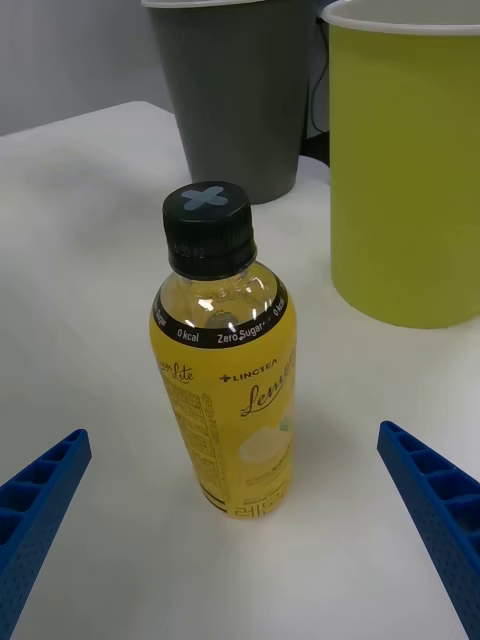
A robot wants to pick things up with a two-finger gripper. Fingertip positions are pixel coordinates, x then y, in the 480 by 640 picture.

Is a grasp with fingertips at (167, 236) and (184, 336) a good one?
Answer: Yes

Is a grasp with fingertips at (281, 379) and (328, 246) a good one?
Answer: No

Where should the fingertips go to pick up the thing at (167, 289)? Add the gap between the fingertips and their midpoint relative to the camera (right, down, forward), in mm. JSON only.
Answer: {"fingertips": [[154, 266], [282, 278]], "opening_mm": 51, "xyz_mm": [-7, -19, 150]}

